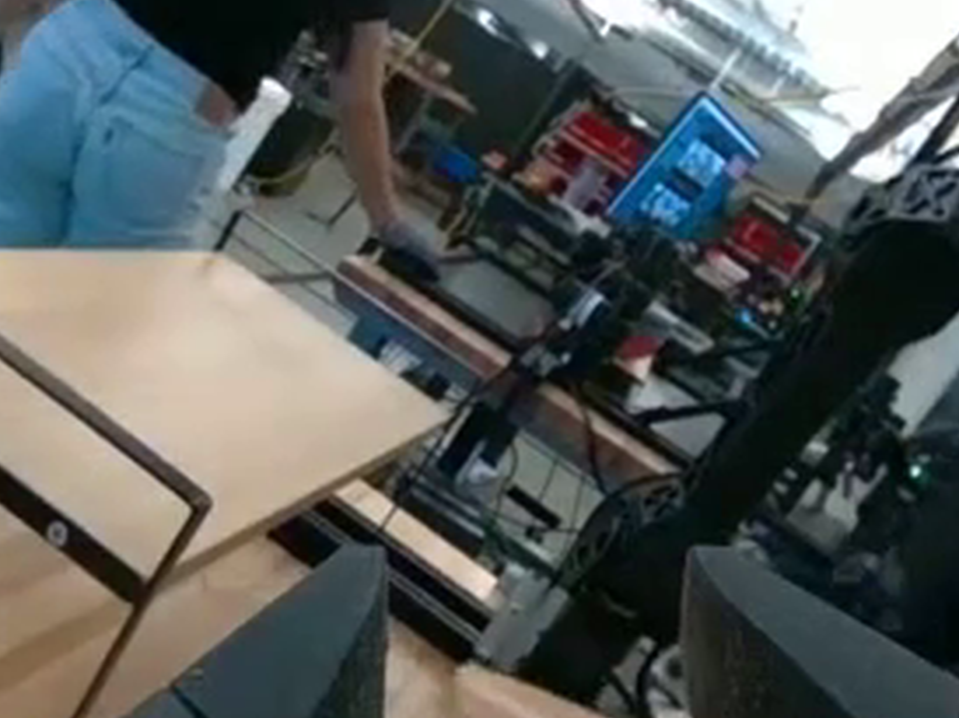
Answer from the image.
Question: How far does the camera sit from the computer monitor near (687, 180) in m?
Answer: 2.778 metres

